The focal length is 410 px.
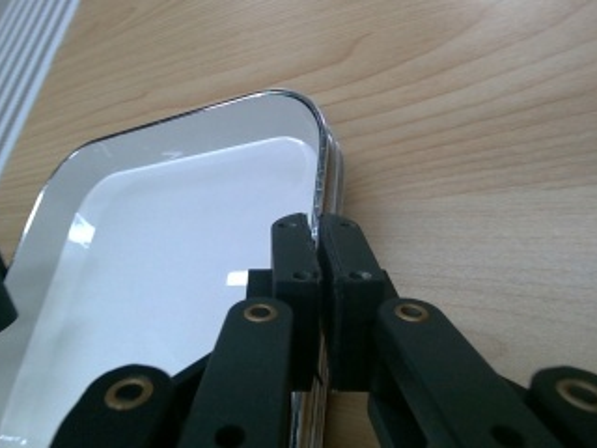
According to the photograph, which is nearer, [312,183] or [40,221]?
[312,183]

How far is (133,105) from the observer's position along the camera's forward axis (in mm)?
243

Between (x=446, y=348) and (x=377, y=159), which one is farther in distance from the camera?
(x=377, y=159)

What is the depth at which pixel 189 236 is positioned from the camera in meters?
0.170

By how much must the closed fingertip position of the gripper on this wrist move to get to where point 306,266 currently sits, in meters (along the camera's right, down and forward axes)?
(-0.002, 0.002, -0.034)

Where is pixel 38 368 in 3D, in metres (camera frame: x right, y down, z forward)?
(-0.116, 0.064, 0.174)

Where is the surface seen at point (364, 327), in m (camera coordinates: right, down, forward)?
(0.012, 0.019, 0.075)

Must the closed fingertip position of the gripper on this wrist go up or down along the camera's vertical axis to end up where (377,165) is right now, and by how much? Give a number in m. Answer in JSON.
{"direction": "up", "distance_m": 0.029}

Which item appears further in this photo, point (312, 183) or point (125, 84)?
point (125, 84)

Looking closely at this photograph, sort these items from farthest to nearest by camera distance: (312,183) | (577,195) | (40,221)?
(40,221)
(312,183)
(577,195)

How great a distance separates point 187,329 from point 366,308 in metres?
0.094

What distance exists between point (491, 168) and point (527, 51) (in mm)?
49

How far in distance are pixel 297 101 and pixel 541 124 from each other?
0.080 meters

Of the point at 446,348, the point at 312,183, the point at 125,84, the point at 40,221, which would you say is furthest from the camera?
the point at 125,84

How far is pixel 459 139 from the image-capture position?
144 millimetres

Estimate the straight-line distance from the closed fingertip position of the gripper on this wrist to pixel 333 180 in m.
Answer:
0.021

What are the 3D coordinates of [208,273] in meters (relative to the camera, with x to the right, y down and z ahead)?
(-0.036, 0.019, 0.158)

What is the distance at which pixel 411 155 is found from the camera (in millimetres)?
149

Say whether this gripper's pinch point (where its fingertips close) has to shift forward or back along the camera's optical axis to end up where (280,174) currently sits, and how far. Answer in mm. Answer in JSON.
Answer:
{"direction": "forward", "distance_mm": 47}

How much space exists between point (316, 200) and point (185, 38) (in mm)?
197

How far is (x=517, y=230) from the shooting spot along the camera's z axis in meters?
0.124

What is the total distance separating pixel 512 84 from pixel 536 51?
0.016 meters

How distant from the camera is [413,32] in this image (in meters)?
0.174

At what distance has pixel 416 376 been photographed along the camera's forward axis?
0.056 m

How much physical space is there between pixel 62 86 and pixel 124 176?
15.2 centimetres

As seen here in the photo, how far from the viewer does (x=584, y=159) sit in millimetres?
125

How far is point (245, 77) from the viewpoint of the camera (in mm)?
208
